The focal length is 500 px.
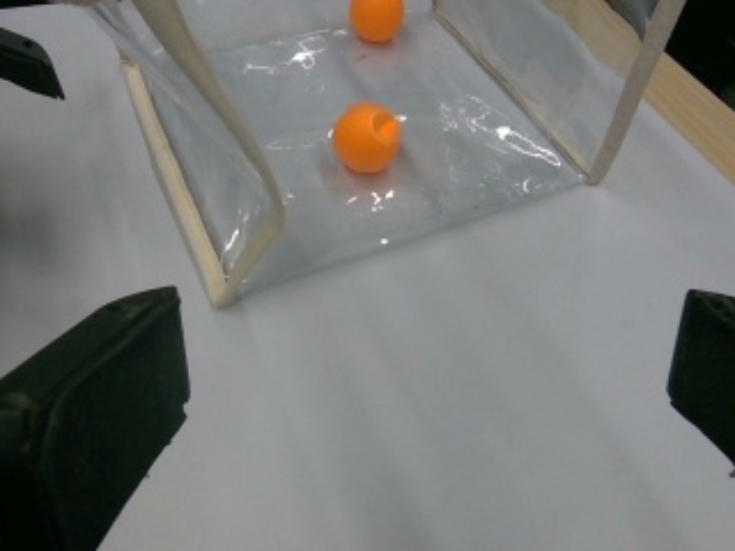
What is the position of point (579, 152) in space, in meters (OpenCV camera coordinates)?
(0.141, -0.082, 0.325)

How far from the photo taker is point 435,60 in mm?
372

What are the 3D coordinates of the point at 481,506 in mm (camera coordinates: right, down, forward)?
(48, 98, 210)

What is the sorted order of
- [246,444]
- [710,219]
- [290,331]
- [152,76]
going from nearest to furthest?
1. [246,444]
2. [290,331]
3. [710,219]
4. [152,76]

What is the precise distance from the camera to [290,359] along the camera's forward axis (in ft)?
0.787

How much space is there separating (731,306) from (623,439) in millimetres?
178

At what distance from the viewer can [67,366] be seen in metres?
0.062

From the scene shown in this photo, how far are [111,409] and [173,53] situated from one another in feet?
0.339

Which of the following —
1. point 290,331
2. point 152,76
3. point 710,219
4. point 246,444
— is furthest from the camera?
point 152,76

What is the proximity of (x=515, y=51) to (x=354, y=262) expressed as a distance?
0.779 ft

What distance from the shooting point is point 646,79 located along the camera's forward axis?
23.8cm

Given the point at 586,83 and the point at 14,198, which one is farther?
the point at 586,83

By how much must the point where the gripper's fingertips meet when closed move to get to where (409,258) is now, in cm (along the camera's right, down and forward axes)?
(1.1, -1.6, 16.3)

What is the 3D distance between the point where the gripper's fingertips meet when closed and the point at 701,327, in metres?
0.053

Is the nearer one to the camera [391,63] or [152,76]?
[152,76]

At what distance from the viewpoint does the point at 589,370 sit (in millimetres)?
245

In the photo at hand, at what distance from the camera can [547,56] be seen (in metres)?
0.385

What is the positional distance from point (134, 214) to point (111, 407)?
0.783 ft

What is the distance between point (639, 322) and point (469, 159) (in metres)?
0.140

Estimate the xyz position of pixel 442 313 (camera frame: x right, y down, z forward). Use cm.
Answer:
(3.9, 2.0, 25.8)

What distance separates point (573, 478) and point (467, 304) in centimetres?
9.5

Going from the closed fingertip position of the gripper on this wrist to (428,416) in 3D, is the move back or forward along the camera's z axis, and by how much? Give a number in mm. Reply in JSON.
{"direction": "forward", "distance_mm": 117}

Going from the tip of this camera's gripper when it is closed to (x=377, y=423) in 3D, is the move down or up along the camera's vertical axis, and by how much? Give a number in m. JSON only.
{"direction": "down", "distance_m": 0.061}

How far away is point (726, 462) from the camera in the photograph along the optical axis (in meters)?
0.225

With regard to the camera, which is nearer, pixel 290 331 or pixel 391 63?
pixel 290 331

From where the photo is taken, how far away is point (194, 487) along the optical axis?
0.681 ft

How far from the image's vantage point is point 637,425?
0.760ft
